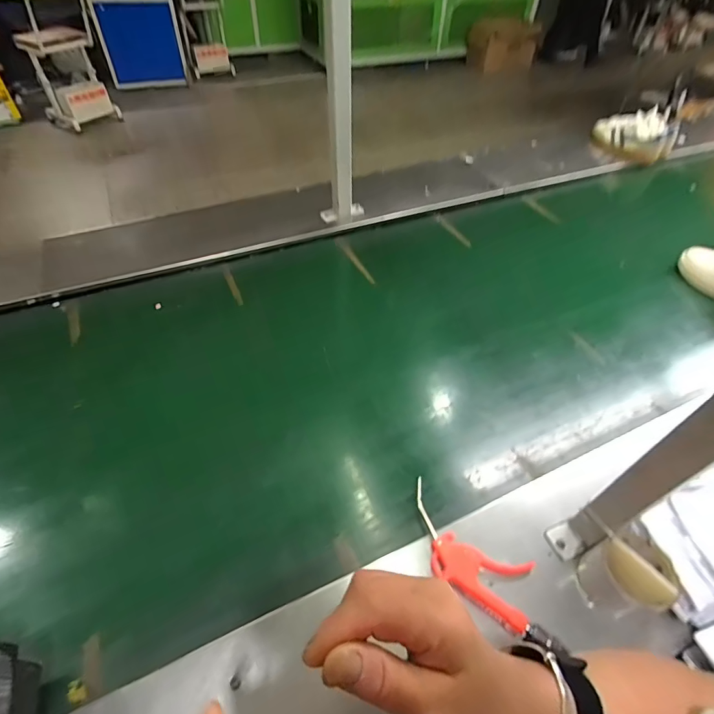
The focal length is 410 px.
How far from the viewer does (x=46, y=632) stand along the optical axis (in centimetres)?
49.3

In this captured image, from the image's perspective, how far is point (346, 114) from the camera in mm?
883

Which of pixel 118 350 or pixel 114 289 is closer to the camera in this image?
pixel 118 350

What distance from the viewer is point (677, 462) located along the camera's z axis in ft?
1.319

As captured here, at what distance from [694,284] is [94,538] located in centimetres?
134.3

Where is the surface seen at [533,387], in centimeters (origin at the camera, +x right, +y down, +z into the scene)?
(32.2, 5.5, 75.2)

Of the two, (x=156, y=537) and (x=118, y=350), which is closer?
(x=156, y=537)

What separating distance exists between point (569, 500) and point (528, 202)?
2.980 ft

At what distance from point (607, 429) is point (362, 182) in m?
0.999

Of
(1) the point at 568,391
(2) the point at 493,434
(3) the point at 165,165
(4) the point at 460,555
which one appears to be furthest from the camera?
(3) the point at 165,165

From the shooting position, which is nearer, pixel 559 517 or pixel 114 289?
pixel 559 517

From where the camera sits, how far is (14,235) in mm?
1948

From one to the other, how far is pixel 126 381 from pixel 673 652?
0.861 meters

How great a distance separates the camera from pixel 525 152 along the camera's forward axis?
4.701 feet

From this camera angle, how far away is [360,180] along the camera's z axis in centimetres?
132.4

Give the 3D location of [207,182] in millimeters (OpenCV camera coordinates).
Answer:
(-852, -992, 2348)

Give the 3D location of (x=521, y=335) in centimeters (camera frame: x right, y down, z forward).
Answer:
(32.6, -4.3, 81.7)

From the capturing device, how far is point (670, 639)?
0.486 metres

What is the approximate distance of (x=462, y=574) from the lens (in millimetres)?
507

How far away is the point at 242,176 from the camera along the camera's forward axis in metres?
2.413

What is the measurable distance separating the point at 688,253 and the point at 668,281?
7.8 cm

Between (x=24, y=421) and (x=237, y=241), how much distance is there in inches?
24.14

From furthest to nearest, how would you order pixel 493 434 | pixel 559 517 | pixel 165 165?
pixel 165 165
pixel 493 434
pixel 559 517
